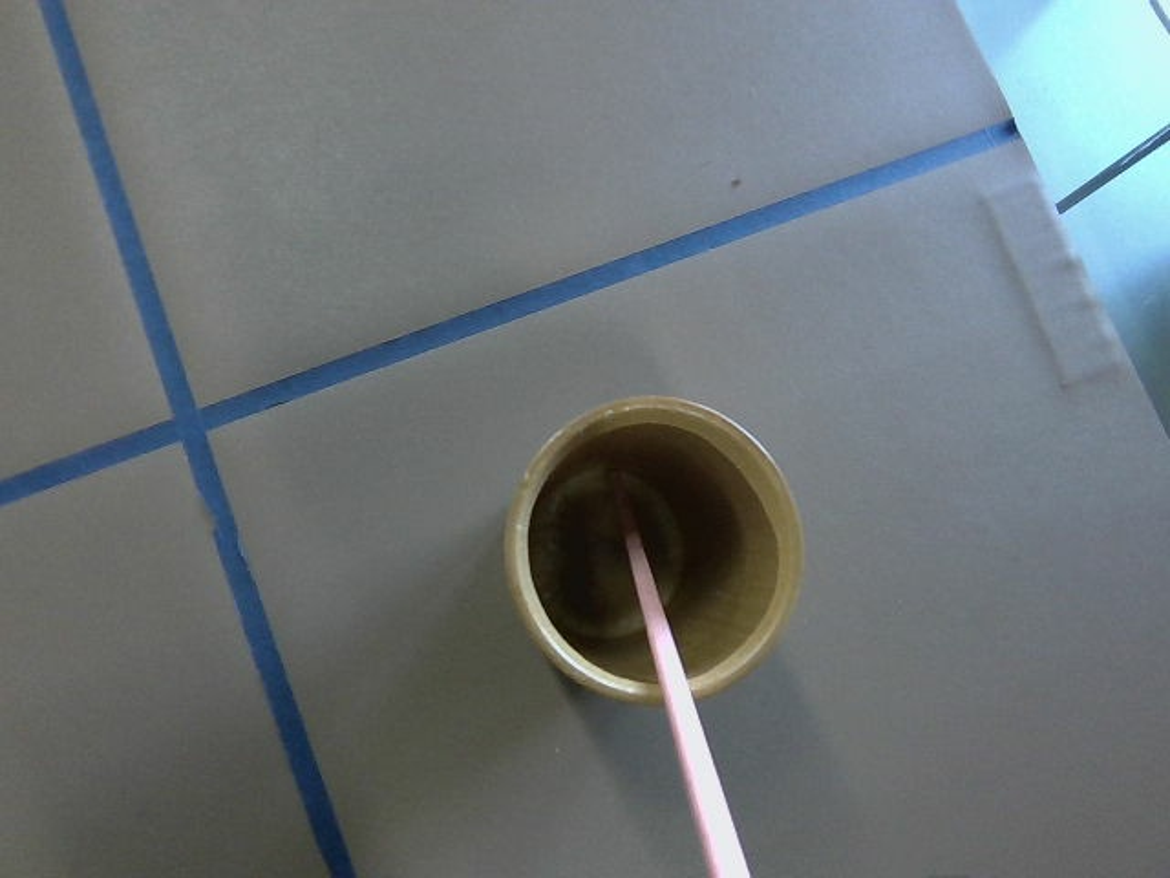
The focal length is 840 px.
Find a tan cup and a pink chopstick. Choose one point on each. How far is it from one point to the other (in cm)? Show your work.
Tan cup: pixel (744, 535), depth ≈ 27.0 cm
Pink chopstick: pixel (704, 791), depth ≈ 19.3 cm
Offset across the image ≈ 5.5 cm
Depth offset = 27.0 − 19.3 = 7.7 cm
Distance = √(offset across the image² + depth offset²) = √(5.5² + 7.7²) = 9.5 cm
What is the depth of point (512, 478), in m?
0.357
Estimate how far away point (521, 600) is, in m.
0.225
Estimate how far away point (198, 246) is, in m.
0.360
